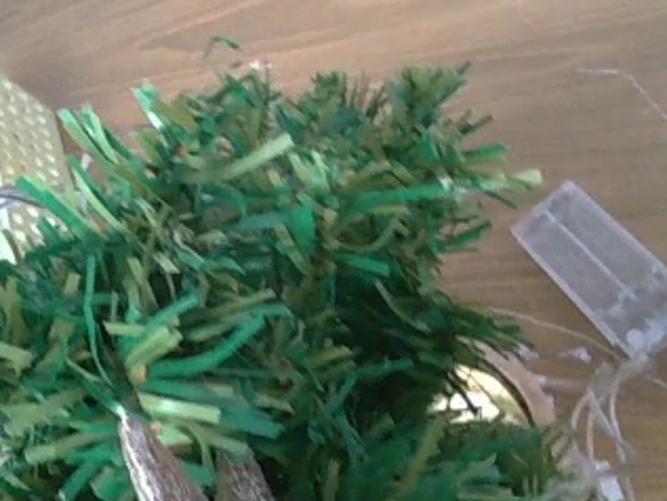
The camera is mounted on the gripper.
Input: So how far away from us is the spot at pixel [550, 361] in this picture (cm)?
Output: 35.7cm
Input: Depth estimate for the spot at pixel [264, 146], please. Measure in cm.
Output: 14.8cm
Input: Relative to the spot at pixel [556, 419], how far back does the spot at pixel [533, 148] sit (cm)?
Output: 5.6cm
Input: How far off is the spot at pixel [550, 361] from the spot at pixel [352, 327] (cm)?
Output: 21.0cm
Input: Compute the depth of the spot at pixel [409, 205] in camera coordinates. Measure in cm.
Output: 17.1cm
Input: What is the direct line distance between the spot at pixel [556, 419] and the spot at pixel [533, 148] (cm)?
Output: 12.8cm
